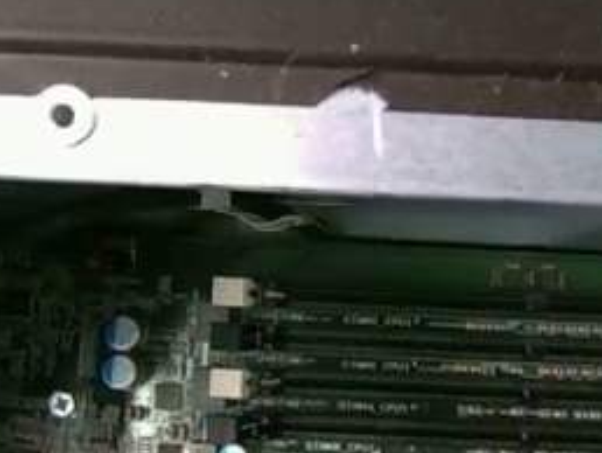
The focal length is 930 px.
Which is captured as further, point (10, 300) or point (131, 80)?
point (10, 300)

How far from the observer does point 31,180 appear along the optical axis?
0.078 m

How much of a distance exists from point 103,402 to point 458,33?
173 mm

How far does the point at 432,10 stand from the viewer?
0.073 metres

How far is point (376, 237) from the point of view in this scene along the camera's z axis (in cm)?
22.0

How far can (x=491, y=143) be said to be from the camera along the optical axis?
0.073 meters

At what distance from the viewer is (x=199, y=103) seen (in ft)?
0.248

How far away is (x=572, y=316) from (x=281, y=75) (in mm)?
158

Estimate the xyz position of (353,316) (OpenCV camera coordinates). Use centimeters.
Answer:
(1.3, 2.1, 21.9)

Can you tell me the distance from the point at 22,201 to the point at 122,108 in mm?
100

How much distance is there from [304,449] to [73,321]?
0.063 m

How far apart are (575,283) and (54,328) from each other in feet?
0.410

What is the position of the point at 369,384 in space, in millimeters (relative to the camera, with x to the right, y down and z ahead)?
(17, 37, 217)

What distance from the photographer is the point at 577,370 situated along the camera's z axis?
0.213m

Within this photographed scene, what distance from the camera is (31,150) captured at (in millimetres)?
77

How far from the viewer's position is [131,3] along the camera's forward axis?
76 mm

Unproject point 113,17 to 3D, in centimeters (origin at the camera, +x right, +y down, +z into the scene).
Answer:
(-1.5, -1.6, 7.6)

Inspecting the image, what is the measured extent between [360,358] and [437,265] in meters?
0.029

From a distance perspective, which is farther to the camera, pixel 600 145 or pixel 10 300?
pixel 10 300

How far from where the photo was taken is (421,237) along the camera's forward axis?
0.216m
